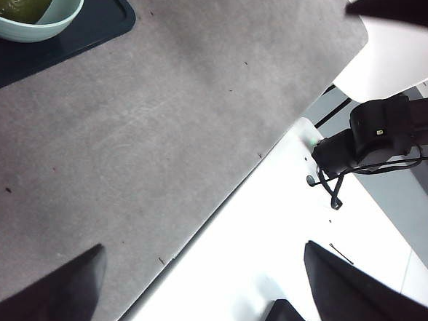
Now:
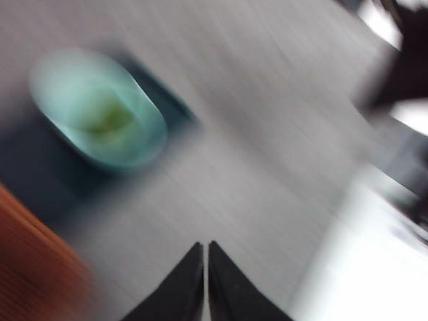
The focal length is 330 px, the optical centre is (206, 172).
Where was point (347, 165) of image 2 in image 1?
[284, 112]
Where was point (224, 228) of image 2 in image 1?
[153, 156]
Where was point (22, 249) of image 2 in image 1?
out of view
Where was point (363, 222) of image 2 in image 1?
[287, 170]
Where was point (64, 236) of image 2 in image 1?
out of view
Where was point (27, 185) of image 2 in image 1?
out of view
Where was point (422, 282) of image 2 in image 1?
[325, 230]
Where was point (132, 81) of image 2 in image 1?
out of view
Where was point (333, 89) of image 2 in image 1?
[286, 30]
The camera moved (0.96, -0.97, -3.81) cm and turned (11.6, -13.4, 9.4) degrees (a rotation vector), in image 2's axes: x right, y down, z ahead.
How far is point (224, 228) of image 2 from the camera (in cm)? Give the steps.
Match in image 1: (153, 156)
Lens distortion: small
Corrected for the turn = (153, 156) rotated by (-11.6, 13.4, -9.4) degrees = (234, 226)
Disparity in x = 234 - 224 = 10 px
Pixels from centre = 234 - 206 = 28 px
Depth = (focal length * move right - pixels from centre * move ahead) / disparity = (330 * 0.96 - 28 * (-3.81)) / 10 = (316.8 - (-106.68)) / 10 = 423.48 / 10 = 42.3 cm
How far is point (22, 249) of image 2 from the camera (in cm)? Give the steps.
Match in image 1: out of view, so can't triangulate
Depth ≈ 30.6 cm
